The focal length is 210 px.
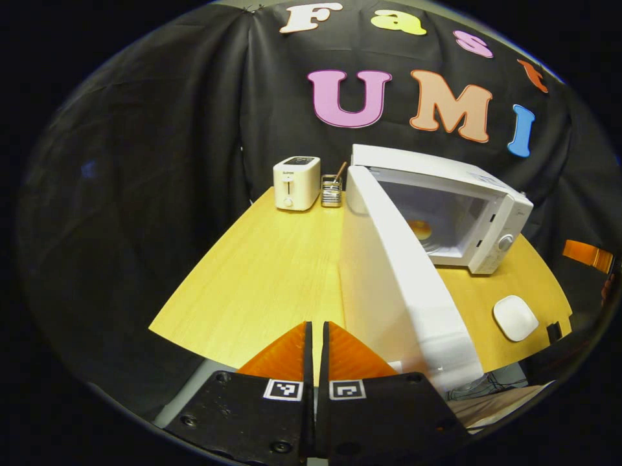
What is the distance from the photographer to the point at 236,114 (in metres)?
0.71

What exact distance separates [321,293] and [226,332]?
192 mm

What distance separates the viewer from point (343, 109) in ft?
2.19

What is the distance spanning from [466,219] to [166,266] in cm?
82.3

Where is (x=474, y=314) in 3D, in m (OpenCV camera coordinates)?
(0.322, 0.184, 0.283)

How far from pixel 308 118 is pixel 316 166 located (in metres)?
0.28

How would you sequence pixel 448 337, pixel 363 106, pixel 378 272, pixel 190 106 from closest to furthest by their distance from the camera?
pixel 448 337 → pixel 378 272 → pixel 190 106 → pixel 363 106

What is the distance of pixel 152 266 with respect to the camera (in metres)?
0.46

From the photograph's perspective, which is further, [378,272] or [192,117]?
[192,117]

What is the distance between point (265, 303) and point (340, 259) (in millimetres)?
175

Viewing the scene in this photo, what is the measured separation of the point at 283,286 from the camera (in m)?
0.39

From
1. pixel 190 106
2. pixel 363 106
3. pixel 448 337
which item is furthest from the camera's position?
pixel 363 106

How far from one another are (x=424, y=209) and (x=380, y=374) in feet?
1.70

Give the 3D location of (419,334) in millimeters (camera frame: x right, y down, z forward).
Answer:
(54, 58, 82)

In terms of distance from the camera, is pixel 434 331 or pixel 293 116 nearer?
pixel 434 331

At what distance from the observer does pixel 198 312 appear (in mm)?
311

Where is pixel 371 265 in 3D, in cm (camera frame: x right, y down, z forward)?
(5.4, 3.3, 17.9)

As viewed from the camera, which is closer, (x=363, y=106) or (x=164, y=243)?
(x=164, y=243)

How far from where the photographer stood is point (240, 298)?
0.35m

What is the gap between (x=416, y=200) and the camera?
482 millimetres

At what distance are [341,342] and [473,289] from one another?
42.1 cm

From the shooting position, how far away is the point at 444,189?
0.996ft

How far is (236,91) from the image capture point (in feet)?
2.10
